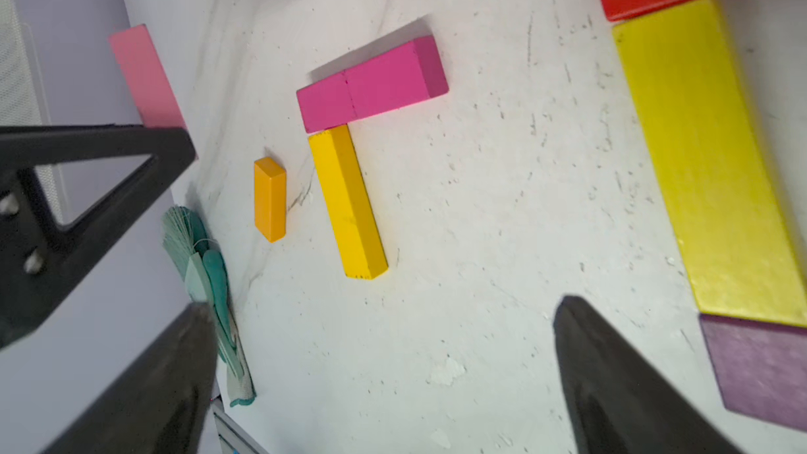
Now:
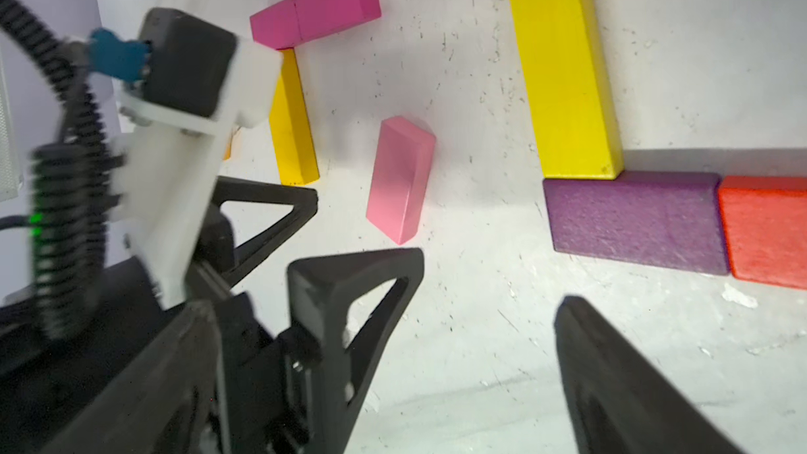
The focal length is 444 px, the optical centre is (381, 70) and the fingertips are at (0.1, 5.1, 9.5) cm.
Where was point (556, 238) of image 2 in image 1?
[726, 393]
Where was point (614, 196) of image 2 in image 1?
out of view
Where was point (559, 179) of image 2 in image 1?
[727, 317]
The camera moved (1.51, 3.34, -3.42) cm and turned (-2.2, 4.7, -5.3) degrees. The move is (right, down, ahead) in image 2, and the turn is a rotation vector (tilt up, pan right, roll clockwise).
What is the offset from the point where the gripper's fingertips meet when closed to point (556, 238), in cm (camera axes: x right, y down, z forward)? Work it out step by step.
Same point in image 1: (726, 393)
Lens distortion: small
Without the rotation = (726, 393) rotated by (2.2, -4.7, 5.3) degrees = (636, 378)
Disparity in y = 378 − 238 = 140 px
Pixels from centre = 378 − 70 = 308 px
Depth = (focal length × move down − pixels from centre × move ahead) ÷ disparity = (444 × 3.34 − 308 × (-3.42)) ÷ 140 = (1482.96 − (-1053.36)) ÷ 140 = 2536.32 ÷ 140 = 18.1 cm
Right of the camera ≈ 7.1 cm
Down from the camera ≈ 6.4 cm
Offset = (right, down, depth) − fingertips = (7.1, 6.4, 18.1) − (0.1, 5.1, 9.5) = (7.0, 1.3, 8.6) cm
Between the fingers? no
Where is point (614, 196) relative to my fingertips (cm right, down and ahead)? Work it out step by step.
Same point in image 1: out of view, so can't triangulate
Depth by eye ≈ 16.8 cm
Right of the camera ≈ 8.8 cm
Down from the camera ≈ 4.4 cm
Offset = (right, down, depth) − fingertips = (8.8, 4.4, 16.8) − (0.1, 5.1, 9.5) = (8.7, -0.7, 7.3) cm
Between the fingers? no
